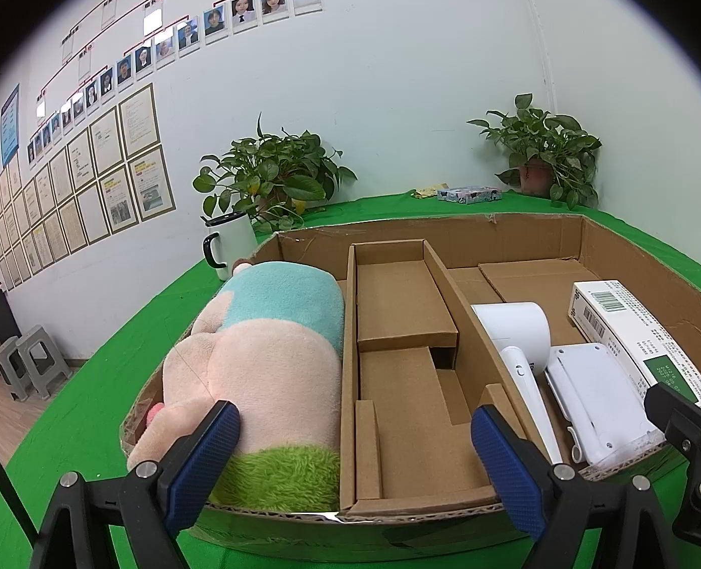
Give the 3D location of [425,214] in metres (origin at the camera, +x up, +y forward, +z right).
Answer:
(0.190, 0.792, 0.199)

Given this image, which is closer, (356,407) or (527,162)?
(356,407)

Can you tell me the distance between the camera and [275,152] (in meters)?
0.934

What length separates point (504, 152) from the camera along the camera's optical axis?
1.062m

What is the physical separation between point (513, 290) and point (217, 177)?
108.4 centimetres

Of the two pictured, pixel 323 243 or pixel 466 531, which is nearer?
pixel 466 531

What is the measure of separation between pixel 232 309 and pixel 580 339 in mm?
295

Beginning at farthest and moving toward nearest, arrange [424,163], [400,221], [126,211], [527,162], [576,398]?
[126,211] → [424,163] → [527,162] → [400,221] → [576,398]

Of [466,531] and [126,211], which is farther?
[126,211]

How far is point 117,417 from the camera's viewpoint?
0.226 metres

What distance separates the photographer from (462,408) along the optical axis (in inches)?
7.16

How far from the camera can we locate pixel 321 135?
1.113m

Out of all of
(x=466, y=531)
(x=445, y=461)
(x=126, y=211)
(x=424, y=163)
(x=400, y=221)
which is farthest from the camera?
(x=126, y=211)

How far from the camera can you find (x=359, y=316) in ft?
0.778

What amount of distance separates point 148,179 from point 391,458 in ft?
5.276

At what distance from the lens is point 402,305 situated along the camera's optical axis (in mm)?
243

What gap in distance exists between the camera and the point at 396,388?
0.580 ft

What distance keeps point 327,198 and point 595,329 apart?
105.8 cm

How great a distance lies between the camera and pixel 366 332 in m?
0.218

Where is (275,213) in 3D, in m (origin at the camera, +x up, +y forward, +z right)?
(0.223, 0.915, -0.230)

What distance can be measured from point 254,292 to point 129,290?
178.7 cm

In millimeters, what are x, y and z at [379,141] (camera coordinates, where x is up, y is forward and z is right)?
(560, 1106, 108)

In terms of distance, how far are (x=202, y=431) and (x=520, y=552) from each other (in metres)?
0.161
